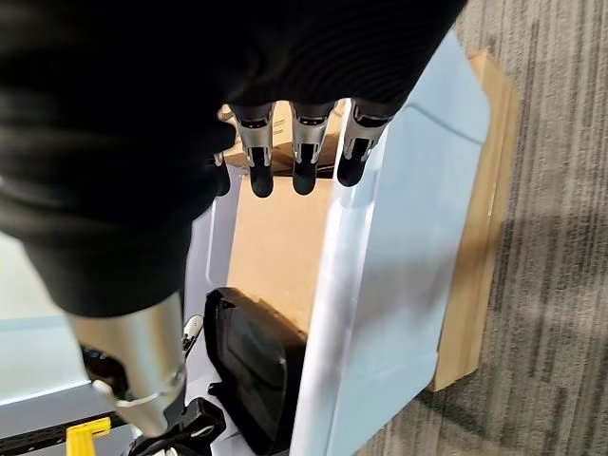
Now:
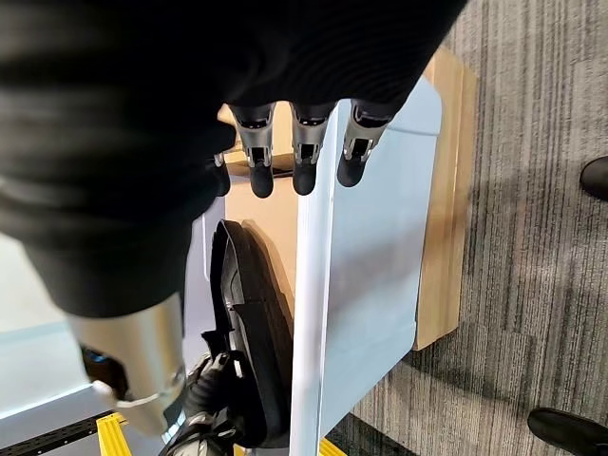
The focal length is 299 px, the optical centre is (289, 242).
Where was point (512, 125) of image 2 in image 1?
[556, 153]
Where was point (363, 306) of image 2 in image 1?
[387, 328]
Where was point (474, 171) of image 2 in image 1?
[510, 198]
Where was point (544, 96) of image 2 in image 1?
[595, 124]
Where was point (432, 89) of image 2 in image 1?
[481, 97]
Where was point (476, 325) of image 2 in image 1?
[499, 369]
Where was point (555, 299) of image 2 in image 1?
[592, 348]
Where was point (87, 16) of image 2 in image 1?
on the gripper
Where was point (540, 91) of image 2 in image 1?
[590, 118]
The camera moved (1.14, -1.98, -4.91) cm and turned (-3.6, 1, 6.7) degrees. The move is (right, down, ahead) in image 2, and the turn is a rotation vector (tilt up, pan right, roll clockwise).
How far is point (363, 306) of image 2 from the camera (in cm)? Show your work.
Same point in image 1: (387, 328)
Lens distortion: small
Without the rotation = (387, 328) rotated by (3.6, -1, -6.7) degrees = (388, 296)
Parallax in x = 388 - 363 = 25 px
Pixels from centre = 388 - 289 = 99 px
Depth = (focal length * move right - pixels from centre * move ahead) / parallax = (299 * 1.14 - 99 * (-4.91)) / 25 = (340.86 - (-486.09)) / 25 = 826.95 / 25 = 33.1 cm
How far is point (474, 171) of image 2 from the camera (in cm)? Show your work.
Same point in image 1: (510, 198)
Lens distortion: small
Without the rotation = (510, 198) rotated by (3.6, -1, -6.7) degrees = (497, 154)
Parallax in x = 497 - 474 = 23 px
Pixels from centre = 497 - 289 = 208 px
Depth = (focal length * move right - pixels from centre * move ahead) / parallax = (299 * 1.14 - 208 * (-4.91)) / 23 = (340.86 - (-1021.28)) / 23 = 1362.14 / 23 = 59.2 cm
